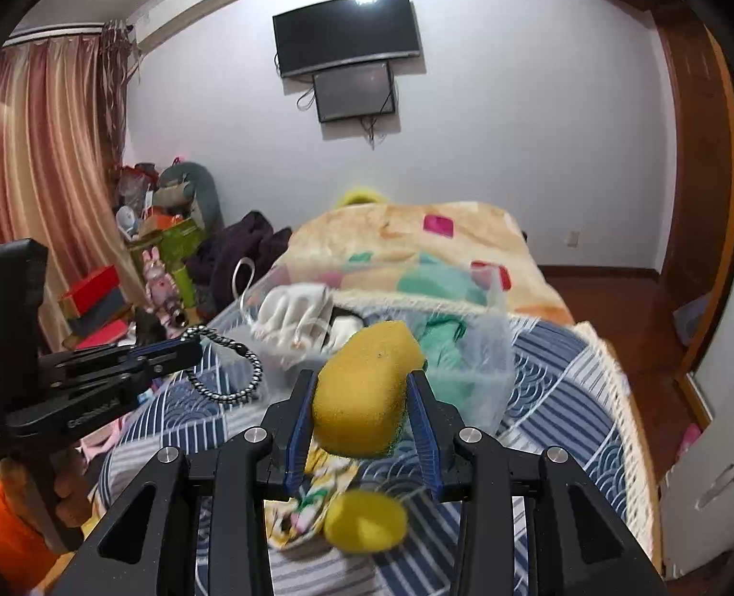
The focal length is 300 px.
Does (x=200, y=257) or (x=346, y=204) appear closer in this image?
(x=200, y=257)

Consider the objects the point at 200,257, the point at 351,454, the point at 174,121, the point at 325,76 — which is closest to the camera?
the point at 351,454

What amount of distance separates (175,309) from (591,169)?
2156 mm

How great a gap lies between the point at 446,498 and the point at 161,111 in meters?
2.341

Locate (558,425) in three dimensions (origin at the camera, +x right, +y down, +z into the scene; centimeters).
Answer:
(15.9, 10.3, 19.1)

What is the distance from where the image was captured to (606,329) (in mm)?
1125

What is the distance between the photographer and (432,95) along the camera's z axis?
48.11 inches

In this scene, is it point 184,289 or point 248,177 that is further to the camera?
point 248,177

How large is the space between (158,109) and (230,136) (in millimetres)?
712

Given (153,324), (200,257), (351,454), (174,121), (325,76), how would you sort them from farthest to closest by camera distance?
(174,121) → (325,76) → (200,257) → (153,324) → (351,454)

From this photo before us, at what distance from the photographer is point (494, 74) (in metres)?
1.092

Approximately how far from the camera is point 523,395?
0.229 metres

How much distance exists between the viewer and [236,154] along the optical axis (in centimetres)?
150.6

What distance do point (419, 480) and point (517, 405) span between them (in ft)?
0.358

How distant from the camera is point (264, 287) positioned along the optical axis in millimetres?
322

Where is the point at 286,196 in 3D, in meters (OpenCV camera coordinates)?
(-0.464, -0.595, 1.618)

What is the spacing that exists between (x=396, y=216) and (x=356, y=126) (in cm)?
86.8

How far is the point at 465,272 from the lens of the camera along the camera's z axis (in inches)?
12.05

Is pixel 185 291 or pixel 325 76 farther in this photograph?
pixel 325 76

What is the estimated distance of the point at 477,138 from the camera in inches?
51.25

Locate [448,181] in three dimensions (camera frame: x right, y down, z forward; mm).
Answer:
(434, -616, 1451)

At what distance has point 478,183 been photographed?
142.8 centimetres

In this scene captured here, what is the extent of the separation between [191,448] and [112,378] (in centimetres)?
15.1
